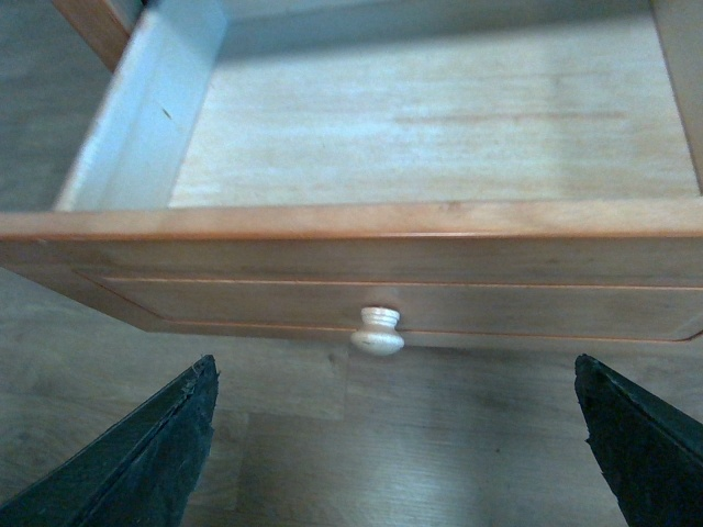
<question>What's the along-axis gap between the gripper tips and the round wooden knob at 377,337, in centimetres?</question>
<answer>7.6 centimetres</answer>
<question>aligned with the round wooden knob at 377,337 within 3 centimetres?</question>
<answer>no</answer>
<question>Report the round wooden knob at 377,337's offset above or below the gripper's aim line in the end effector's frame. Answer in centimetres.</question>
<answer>5.3 centimetres down</answer>
